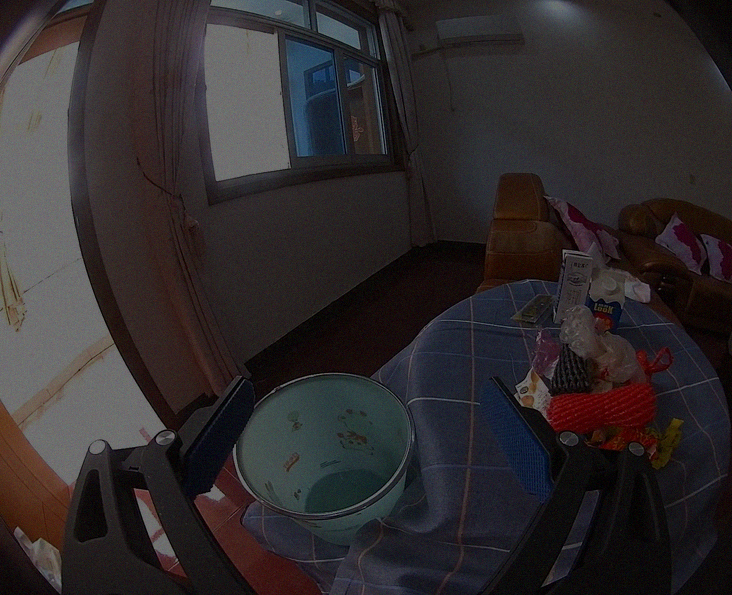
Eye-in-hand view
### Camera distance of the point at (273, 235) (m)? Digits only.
1.3

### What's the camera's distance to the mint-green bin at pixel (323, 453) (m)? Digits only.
0.4

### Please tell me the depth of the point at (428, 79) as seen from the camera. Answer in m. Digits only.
2.1

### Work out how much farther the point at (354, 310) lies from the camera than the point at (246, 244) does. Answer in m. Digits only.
0.7

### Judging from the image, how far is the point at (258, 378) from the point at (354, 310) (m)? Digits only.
0.8

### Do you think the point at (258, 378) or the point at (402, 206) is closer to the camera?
point at (258, 378)

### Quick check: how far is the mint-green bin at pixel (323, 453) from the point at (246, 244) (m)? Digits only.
1.0

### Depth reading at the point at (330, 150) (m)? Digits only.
1.7

